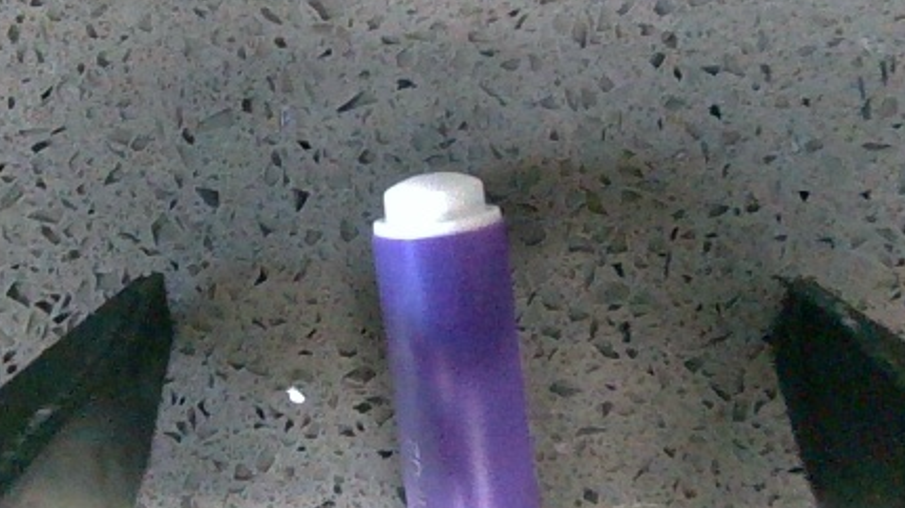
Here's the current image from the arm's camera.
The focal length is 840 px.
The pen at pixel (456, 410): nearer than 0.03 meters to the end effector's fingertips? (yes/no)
Yes.
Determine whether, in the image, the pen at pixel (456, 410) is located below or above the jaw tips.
Below.
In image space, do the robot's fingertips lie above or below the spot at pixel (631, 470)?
Above.
